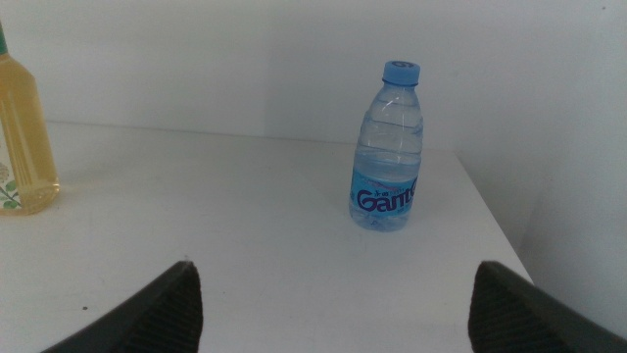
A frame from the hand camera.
How far must the fingertips go to be at the tea bottle seen at (21, 147) (cm)?
38.9
